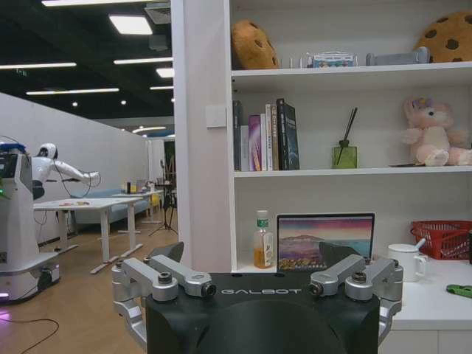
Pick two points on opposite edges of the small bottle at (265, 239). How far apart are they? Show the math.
Actual size ≈ 6.4 cm
Endpoints: (254, 239), (272, 239)
Size in the image = 272 − 254 = 18 px
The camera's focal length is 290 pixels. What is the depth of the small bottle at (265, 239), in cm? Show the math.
Depth = focal length × actual size ÷ size in the image = 290 × 6.4 ÷ 18 = 103.1 cm
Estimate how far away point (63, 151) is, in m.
4.728
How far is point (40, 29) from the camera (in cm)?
464.1
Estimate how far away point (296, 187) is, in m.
1.222
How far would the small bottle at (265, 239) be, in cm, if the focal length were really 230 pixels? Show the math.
Depth = focal length × actual size ÷ size in the image = 230 × 6.4 ÷ 18 = 81.8 cm
